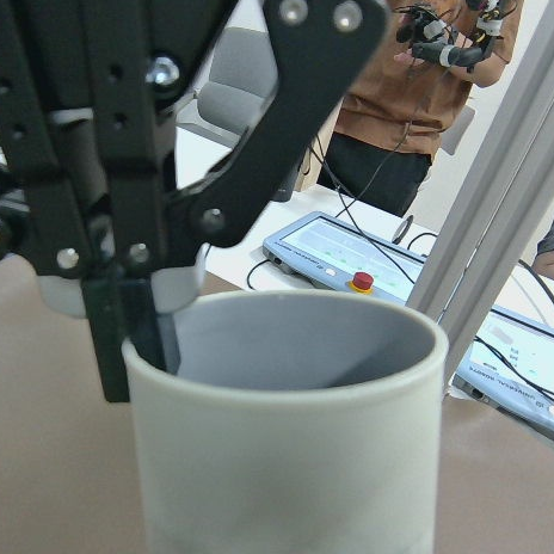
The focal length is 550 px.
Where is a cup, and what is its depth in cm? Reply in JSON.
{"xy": [288, 441], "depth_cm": 10.1}
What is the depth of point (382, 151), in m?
1.416
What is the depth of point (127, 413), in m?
0.424
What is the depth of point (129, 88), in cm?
10.5
